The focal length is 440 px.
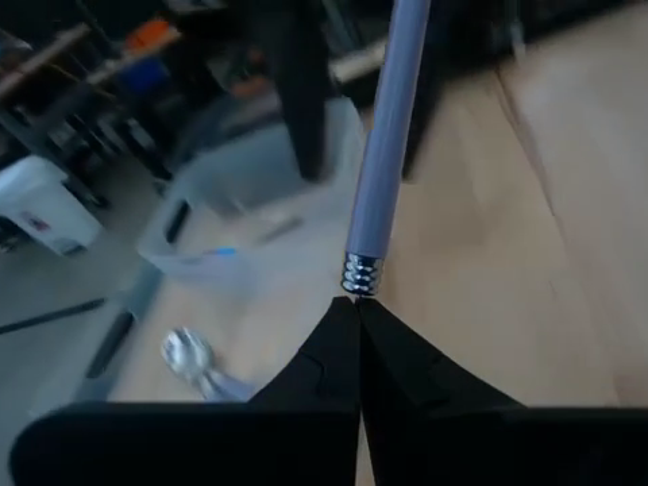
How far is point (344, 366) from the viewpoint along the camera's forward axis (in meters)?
0.07

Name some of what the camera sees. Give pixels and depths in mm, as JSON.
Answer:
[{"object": "pale lavender handle", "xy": [390, 128], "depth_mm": 101}]

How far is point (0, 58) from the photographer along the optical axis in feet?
10.47

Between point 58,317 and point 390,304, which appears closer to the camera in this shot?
point 390,304

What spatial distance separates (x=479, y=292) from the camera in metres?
0.29

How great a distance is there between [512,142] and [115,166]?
12.867 ft

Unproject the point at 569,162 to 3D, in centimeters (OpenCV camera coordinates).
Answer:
(18.5, -6.1, 32.9)

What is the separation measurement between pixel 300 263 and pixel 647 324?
0.25 meters

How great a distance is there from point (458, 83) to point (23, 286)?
10.876ft

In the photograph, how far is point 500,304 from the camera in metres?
0.27

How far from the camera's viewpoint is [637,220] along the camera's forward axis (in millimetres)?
270

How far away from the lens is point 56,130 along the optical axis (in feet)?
10.82

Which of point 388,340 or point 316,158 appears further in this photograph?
point 316,158

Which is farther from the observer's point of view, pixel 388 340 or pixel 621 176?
pixel 621 176

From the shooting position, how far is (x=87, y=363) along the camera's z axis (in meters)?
0.32

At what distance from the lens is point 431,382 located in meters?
0.07

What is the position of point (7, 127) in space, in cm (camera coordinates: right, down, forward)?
(-212.7, -77.5, 290.6)

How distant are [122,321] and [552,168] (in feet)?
1.19
